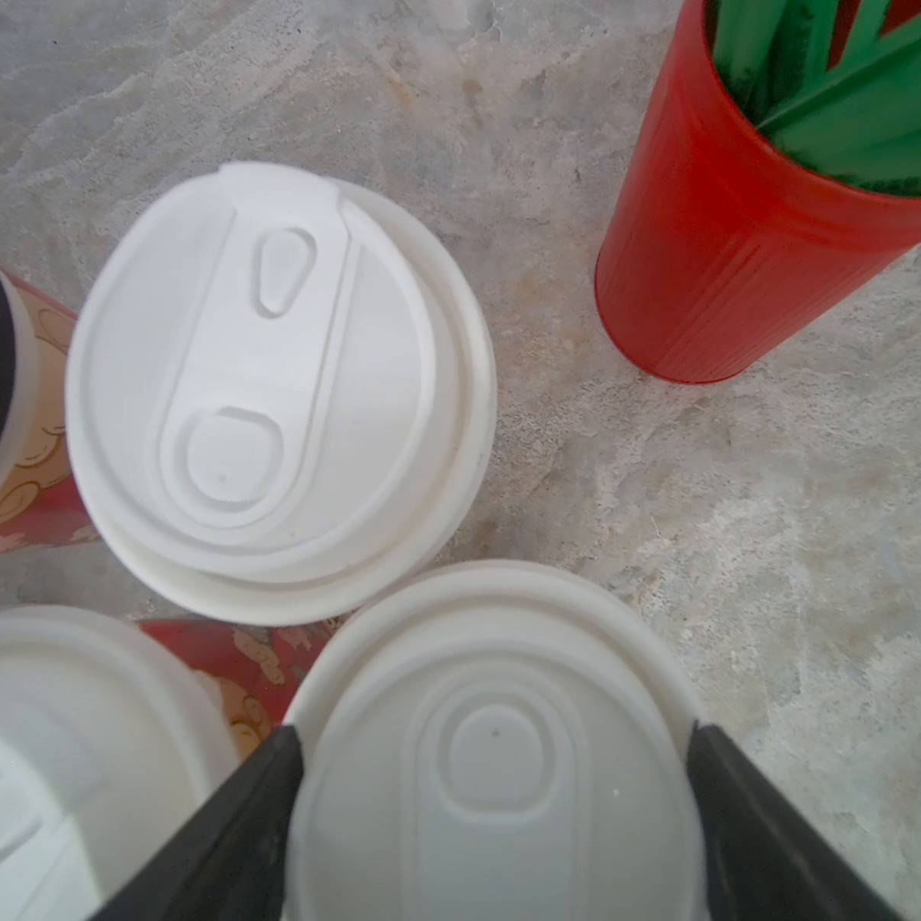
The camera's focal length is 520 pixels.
Quick check: width of the white-lidded cup near (285, 385) in metres? Round it. 0.08
Quick one: depth of the white-lidded cup near (285, 385) in metres? Round it. 0.10
How far away does the white lid near (495, 711) sit from the point where this was shot in metres? Round it. 0.09
how far the white lid near (495, 711) from the white-lidded cup near (285, 385)
(in metres) Round it. 0.07
